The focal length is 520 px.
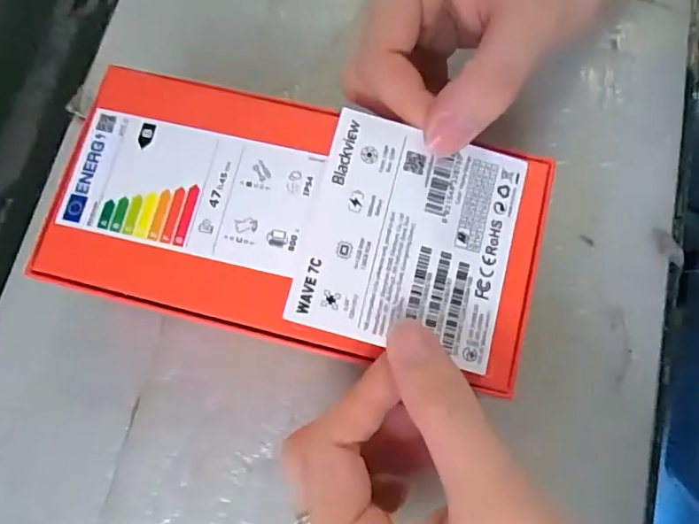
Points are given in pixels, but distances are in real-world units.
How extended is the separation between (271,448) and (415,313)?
0.336 feet

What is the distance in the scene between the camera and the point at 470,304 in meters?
0.180

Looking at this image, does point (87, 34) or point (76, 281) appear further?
point (87, 34)

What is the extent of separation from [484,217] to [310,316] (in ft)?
0.234

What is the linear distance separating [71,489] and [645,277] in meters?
0.277

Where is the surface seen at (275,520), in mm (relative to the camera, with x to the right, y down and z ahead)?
(-32, 112, 225)

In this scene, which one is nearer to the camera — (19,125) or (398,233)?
(398,233)

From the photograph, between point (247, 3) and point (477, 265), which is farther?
point (247, 3)

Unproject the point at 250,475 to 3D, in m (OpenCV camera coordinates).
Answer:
(-0.044, 0.094, 0.230)

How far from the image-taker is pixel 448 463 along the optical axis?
0.141 metres

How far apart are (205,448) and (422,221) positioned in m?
0.141

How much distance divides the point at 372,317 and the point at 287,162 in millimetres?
69

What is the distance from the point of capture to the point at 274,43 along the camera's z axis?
27.8cm

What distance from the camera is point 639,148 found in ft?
0.843

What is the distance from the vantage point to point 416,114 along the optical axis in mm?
185

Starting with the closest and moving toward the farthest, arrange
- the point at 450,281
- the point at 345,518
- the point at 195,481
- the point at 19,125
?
the point at 345,518, the point at 450,281, the point at 195,481, the point at 19,125

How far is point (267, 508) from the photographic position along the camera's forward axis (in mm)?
226

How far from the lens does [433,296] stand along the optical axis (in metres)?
0.179

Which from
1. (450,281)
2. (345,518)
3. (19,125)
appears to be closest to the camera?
(345,518)

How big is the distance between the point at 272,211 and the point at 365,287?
0.047m

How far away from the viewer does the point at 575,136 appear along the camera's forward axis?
258 mm

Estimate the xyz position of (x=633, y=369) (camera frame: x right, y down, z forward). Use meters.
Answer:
(0.125, 0.047, 0.230)

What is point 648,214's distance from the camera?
0.811ft
